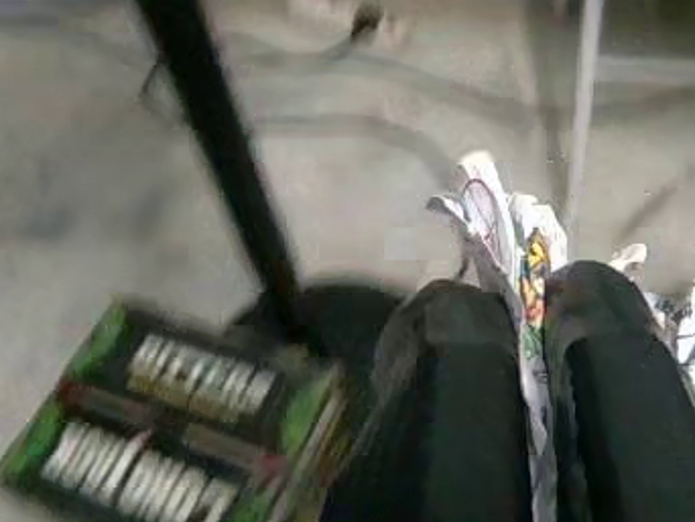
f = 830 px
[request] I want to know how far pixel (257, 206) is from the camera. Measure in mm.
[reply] 605 mm
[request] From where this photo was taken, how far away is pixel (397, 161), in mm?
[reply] 973 mm
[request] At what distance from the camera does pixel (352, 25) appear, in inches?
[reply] 43.9 in
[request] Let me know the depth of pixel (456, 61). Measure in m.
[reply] 1.064 m
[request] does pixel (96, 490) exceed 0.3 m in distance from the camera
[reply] Yep
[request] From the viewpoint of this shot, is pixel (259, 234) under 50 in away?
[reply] Yep
